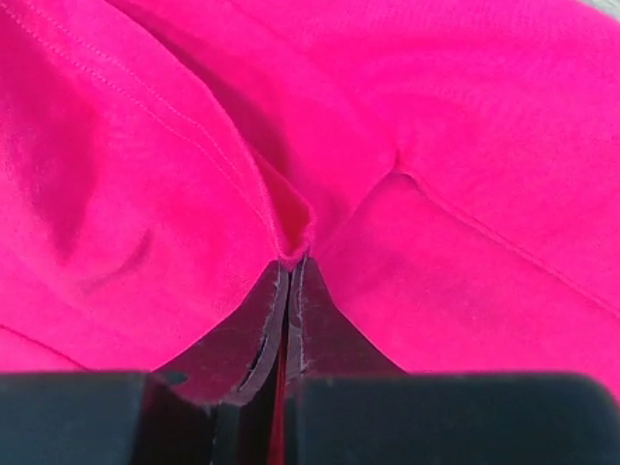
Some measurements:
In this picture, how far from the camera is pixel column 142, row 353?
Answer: It's 20.6 centimetres away.
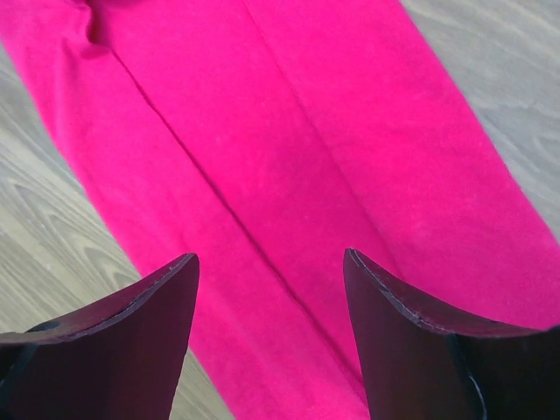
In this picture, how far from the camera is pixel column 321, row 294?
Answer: It's 24.5 centimetres away.
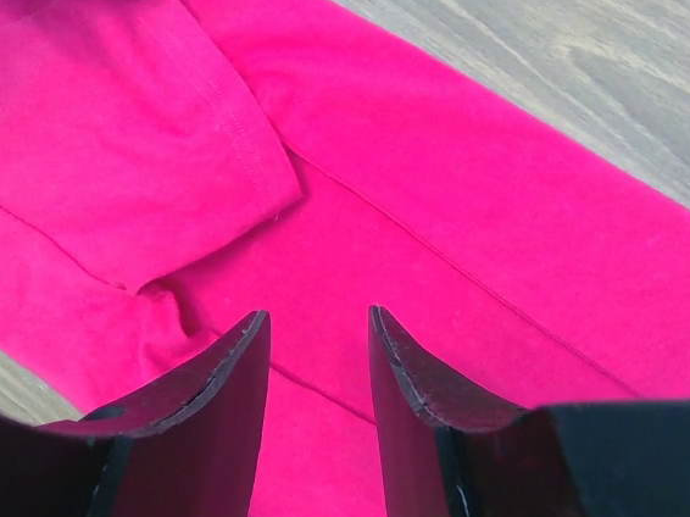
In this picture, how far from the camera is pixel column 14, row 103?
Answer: It's 26.9 centimetres away.
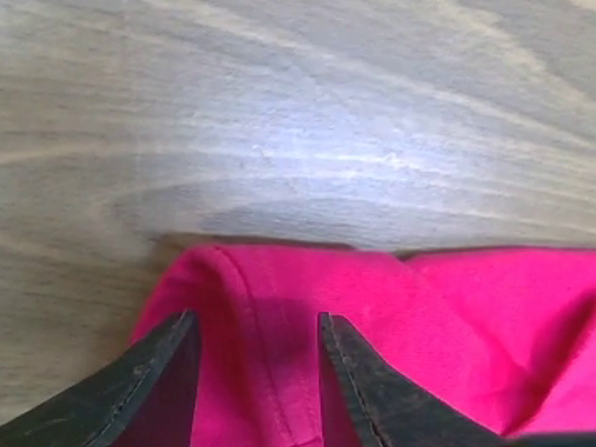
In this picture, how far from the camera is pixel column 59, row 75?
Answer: It's 14.5 centimetres away.
